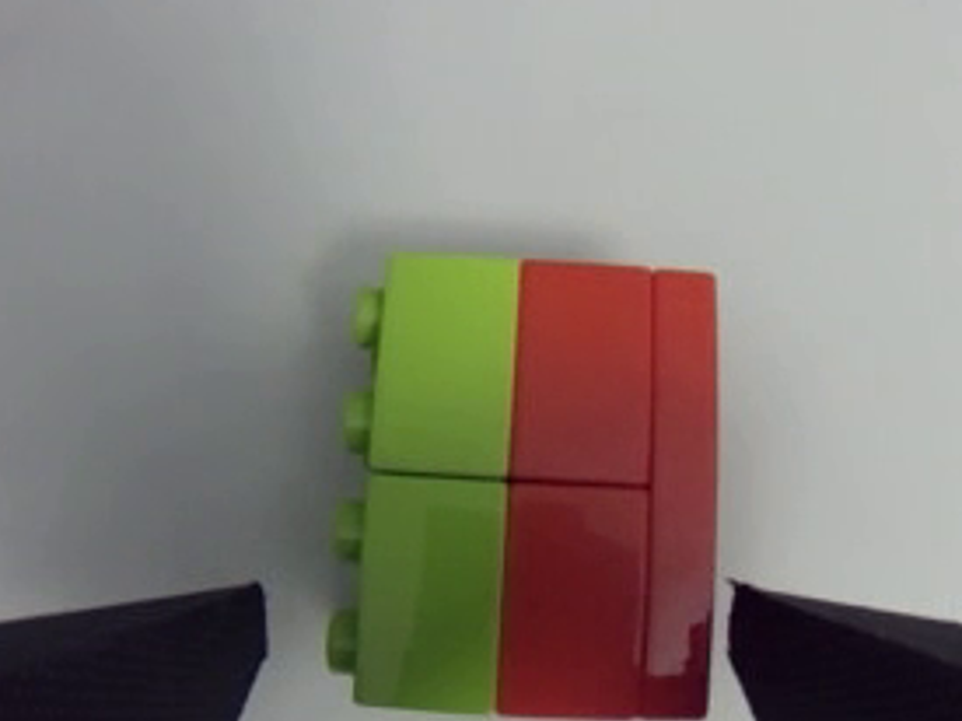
Tell me the actual length of the lime green brick near (425, 530). (Unit: inches) Just the number.

1.2

The lime green brick near (425, 530) width, in inches? Just the number.

0.7

Tell me the distance from the viewpoint to the lime green brick near (425, 530). (Unit: inches) Just the number.

4.1

